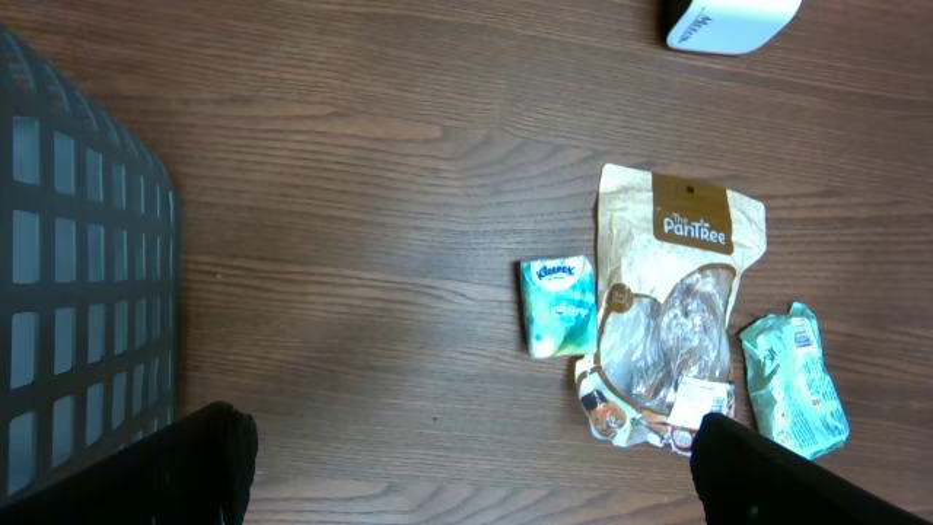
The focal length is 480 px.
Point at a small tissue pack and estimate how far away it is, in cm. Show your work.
Location: (559, 305)
Edge pixels: (553, 259), (561, 356)
Size in pixels = sqrt((561 - 553)^2 + (356 - 259)^2) = 97 px
Actual size ≈ 7.5 cm
Depth = focal length * actual size / size in pixels = 480 * 7.5 / 97 = 37.1 cm
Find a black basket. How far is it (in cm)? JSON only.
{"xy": [73, 292], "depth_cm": 20.1}
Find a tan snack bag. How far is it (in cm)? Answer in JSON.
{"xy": [674, 292], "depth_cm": 37.6}
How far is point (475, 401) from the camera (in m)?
0.381
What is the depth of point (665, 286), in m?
0.376
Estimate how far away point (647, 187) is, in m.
0.399
